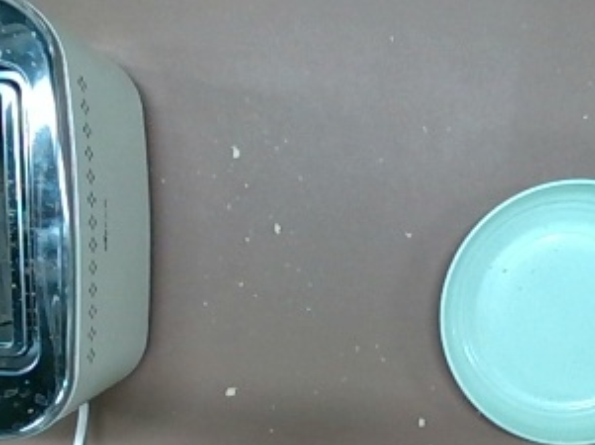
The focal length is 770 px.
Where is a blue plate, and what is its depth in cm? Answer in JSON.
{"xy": [574, 305], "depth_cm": 57.7}
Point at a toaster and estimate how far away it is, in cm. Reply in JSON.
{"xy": [20, 123], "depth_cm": 40.4}
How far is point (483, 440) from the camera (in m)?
0.599
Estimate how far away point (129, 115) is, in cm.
52.8
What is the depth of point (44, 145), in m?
0.406
